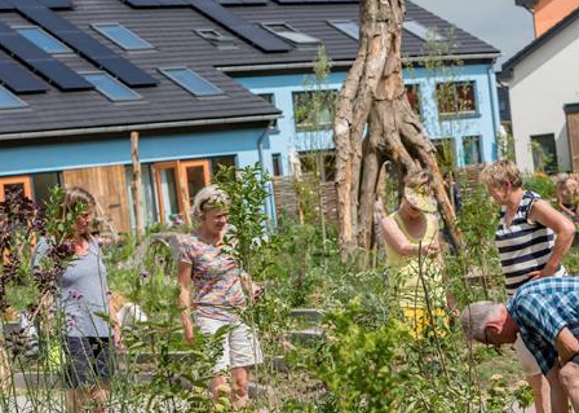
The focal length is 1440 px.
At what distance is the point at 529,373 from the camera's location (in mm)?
7474

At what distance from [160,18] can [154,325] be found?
29.4 metres

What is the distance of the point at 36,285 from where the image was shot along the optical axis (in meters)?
6.00

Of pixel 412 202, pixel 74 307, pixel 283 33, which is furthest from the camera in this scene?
pixel 283 33

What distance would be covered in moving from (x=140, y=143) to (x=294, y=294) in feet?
52.4

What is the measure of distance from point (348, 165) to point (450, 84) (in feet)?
51.3

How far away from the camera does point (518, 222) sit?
7874 millimetres

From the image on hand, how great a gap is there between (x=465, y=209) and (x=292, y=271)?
18.1 ft

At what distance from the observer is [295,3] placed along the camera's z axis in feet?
127

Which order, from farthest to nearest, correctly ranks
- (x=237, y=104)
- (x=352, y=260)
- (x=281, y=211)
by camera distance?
(x=237, y=104) → (x=281, y=211) → (x=352, y=260)

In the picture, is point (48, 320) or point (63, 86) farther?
point (63, 86)

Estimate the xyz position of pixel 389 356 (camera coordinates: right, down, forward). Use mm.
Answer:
(278, 416, 3983)

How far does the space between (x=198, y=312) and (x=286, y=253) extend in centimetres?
777

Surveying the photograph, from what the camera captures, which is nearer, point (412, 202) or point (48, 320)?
point (48, 320)

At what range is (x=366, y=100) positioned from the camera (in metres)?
14.5

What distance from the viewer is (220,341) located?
586 cm

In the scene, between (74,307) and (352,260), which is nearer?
(74,307)

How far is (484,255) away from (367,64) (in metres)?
4.59

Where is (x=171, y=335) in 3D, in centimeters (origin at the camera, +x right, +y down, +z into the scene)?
(-49, 53, 591)

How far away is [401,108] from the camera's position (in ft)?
47.9

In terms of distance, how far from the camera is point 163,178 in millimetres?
29820

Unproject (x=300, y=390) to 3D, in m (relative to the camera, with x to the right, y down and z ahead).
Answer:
(0.07, 1.16, 9.07)

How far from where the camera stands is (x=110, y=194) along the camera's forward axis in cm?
2846
